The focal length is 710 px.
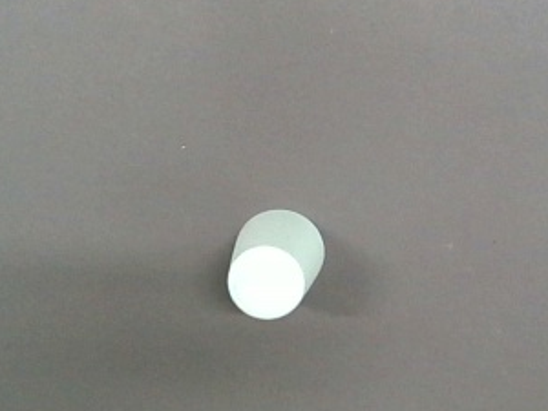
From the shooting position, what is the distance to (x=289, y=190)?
1.949ft

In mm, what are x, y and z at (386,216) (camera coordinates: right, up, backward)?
(95, -9, -588)

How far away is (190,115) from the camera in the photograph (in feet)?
1.941

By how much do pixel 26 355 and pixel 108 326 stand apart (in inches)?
3.18

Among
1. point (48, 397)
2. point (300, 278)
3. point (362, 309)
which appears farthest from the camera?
point (48, 397)

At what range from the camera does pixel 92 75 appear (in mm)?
595

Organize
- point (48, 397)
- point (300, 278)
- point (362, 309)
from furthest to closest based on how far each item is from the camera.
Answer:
point (48, 397) > point (362, 309) > point (300, 278)

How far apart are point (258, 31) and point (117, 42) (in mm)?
115

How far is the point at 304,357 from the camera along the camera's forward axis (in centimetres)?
62.3

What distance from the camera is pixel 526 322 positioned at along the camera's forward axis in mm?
591

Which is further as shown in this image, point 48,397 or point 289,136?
point 48,397

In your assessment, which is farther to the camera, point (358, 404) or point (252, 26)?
point (358, 404)

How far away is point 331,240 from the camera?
0.598 m

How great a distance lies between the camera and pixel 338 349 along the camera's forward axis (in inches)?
24.31

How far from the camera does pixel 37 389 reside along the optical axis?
660 millimetres

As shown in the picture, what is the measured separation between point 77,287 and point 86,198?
8.0 cm

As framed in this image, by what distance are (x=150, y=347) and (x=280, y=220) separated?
0.170 metres

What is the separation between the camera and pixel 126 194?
61.2 centimetres

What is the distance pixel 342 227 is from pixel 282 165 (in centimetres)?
7.3

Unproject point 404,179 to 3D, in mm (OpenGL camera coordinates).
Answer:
(109, 21, -580)

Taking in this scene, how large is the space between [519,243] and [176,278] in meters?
0.294

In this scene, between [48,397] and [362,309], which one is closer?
[362,309]

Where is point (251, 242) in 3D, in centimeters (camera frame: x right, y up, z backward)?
(-1.6, -2.8, -54.2)
